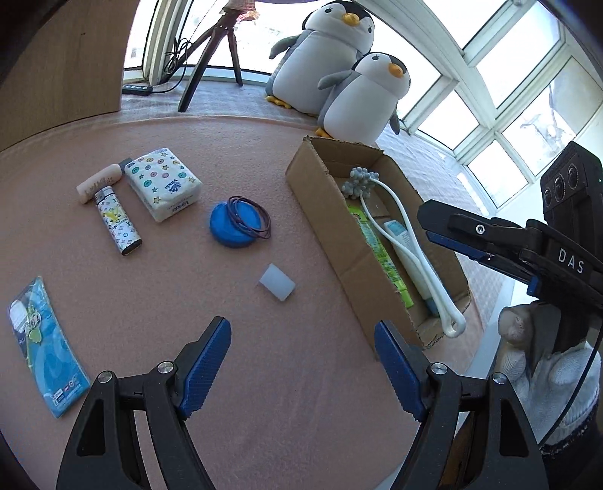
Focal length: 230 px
more distant: pixel 283,75 or pixel 156,398 ... pixel 283,75
viewer distance to pixel 142,159 (cm) ... 17.6
pixel 389,159 camera depth (cm) ... 33.0
distance camera to pixel 406,127 (cm) ... 77.4
closest to lens, pixel 348,167 or pixel 316,249 ... pixel 316,249
pixel 316,249–pixel 406,127 distance (cm) ... 84.3
pixel 156,398 to pixel 142,159 dist (cm) ... 22.0
line length pixel 389,159 to pixel 283,75 (cm) ... 27.1
